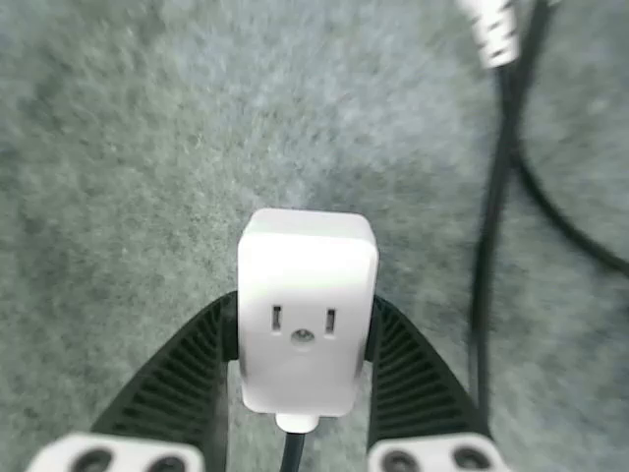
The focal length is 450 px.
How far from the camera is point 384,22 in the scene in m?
0.141

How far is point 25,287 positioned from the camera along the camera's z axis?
0.532ft

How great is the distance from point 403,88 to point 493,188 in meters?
0.043

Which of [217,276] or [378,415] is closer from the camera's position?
[378,415]

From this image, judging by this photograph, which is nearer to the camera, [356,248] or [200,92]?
[356,248]

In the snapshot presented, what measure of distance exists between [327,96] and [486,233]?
6.8cm

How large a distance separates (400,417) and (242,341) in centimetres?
4.6

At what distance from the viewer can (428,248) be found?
0.149 metres

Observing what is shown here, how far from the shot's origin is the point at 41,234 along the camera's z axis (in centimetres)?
15.9

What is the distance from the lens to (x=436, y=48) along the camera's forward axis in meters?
0.141

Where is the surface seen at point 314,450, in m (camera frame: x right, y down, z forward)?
(0.002, 0.079, 0.162)

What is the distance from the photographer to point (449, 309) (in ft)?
0.495

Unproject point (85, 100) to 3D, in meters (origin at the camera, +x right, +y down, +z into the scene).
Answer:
(-0.076, -0.044, 0.152)

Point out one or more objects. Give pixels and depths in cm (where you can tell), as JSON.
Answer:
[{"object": "white plug", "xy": [491, 30], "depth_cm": 13.7}, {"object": "white outlet socket", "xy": [307, 315], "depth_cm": 10.9}, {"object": "black cable", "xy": [502, 167]}]

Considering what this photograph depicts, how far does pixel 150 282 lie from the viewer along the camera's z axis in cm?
15.9

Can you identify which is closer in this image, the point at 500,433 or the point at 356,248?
the point at 356,248

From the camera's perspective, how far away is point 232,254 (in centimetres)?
15.5

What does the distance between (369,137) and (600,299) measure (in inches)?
3.63
